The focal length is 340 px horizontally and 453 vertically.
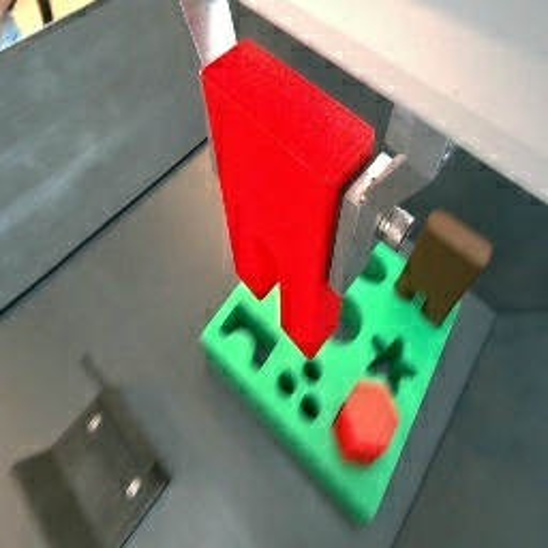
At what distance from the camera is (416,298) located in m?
0.418

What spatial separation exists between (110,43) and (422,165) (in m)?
0.565

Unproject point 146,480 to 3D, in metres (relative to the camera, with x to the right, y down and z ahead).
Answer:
(-0.133, 0.171, 0.364)

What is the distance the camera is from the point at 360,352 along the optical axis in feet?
1.270

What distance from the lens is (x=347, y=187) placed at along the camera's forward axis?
11.1 centimetres

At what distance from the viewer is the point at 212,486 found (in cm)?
37.2

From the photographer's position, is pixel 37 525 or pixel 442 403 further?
pixel 442 403

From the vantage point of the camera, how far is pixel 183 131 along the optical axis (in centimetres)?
57.4

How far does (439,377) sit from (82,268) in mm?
506

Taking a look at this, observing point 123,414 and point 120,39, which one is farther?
point 120,39

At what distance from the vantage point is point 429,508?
1.155ft

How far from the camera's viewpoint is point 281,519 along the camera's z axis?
0.360 metres

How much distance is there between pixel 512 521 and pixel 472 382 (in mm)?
139

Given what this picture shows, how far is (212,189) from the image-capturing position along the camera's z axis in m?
0.551

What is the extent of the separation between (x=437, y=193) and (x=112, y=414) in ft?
1.538

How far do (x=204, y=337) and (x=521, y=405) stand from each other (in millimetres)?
357

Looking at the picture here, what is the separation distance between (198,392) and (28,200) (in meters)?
0.313

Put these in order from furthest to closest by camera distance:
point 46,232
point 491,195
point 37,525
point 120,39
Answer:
point 120,39 > point 46,232 > point 491,195 > point 37,525

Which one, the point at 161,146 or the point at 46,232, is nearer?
the point at 46,232

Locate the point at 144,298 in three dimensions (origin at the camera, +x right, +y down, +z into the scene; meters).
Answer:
(-0.172, 0.026, 0.466)

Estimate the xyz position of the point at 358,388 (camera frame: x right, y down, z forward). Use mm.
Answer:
(86, 82, 317)

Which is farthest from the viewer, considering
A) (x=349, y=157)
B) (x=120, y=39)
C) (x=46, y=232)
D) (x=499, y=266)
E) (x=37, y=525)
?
(x=120, y=39)

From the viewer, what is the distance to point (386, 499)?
0.369 m
